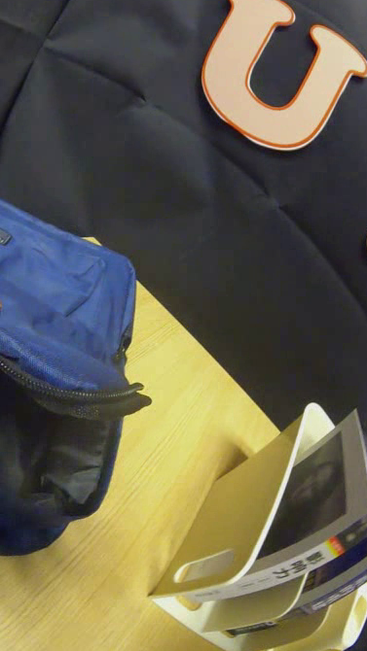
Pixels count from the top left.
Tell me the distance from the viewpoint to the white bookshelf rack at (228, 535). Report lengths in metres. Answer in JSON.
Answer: {"value_m": 0.247}
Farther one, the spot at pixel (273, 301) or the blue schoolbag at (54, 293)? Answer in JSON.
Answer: {"value": "spot at pixel (273, 301)"}
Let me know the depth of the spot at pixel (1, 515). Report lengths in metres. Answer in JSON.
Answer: {"value_m": 0.164}
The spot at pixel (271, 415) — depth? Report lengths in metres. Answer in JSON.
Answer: {"value_m": 0.632}
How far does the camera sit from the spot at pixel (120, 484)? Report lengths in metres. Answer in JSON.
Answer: {"value_m": 0.322}
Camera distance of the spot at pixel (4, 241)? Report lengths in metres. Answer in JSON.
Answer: {"value_m": 0.297}
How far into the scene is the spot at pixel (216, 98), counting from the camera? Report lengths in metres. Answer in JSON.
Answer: {"value_m": 0.458}
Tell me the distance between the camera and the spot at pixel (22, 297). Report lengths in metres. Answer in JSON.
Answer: {"value_m": 0.289}
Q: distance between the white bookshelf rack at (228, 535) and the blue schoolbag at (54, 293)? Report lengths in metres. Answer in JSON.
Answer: {"value_m": 0.337}
